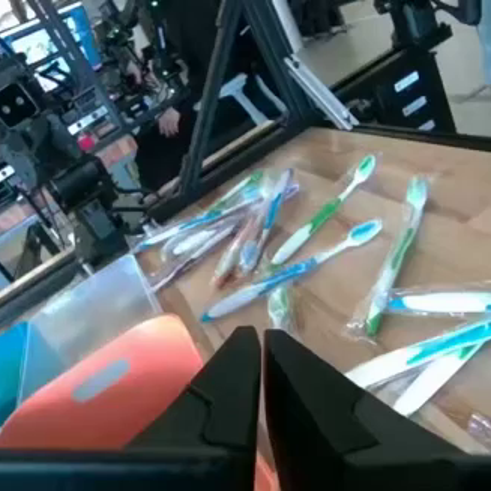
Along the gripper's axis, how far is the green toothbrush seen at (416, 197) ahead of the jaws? 34.0 cm
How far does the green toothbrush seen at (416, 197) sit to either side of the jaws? right 16.8 cm
